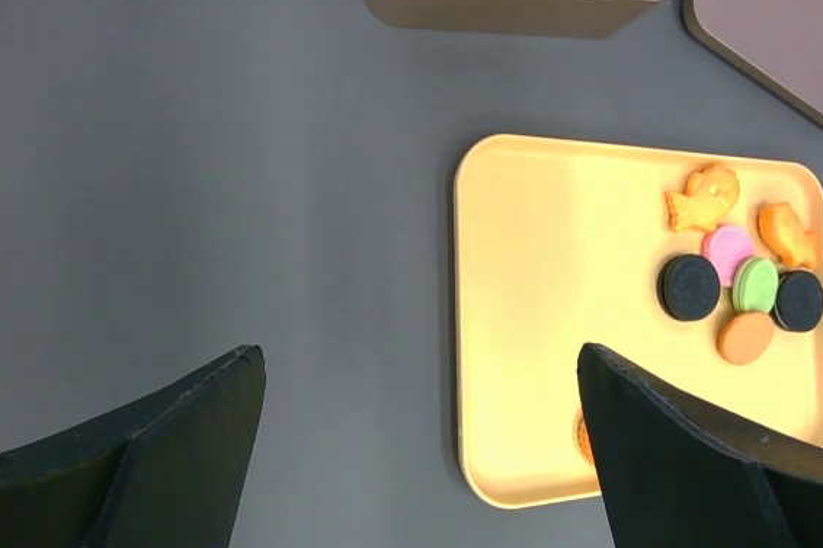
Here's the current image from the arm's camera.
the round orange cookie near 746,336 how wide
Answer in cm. roughly 4.3 centimetres
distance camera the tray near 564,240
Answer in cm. roughly 36.1 centimetres
